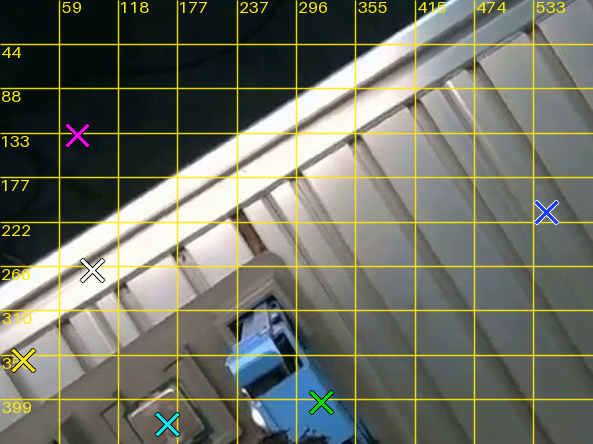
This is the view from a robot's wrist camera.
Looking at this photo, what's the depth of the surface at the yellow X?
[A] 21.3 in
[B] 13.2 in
B
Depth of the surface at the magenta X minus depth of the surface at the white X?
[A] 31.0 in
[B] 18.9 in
A
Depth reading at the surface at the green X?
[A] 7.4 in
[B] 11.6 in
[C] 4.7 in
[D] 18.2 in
A
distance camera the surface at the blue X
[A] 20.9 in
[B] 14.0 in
B
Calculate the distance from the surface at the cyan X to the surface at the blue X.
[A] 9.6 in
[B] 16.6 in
A
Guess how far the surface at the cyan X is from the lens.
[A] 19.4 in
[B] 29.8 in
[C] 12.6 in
C
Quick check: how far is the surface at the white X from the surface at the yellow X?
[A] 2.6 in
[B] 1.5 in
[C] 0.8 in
A
